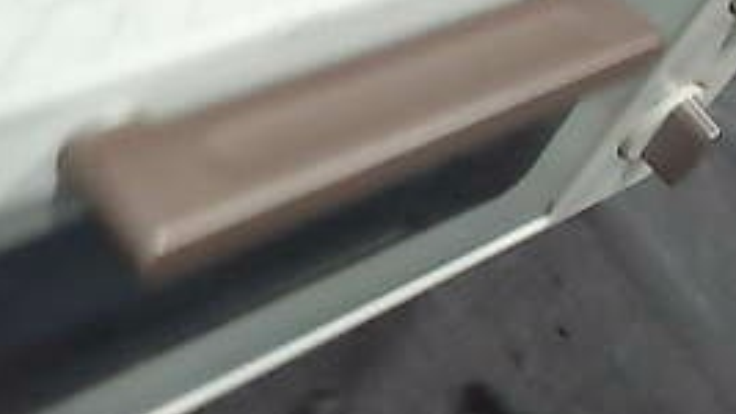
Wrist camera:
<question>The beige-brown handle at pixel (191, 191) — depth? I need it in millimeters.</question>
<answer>approximately 211 mm</answer>
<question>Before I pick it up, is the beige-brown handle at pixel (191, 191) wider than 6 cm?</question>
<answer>no</answer>
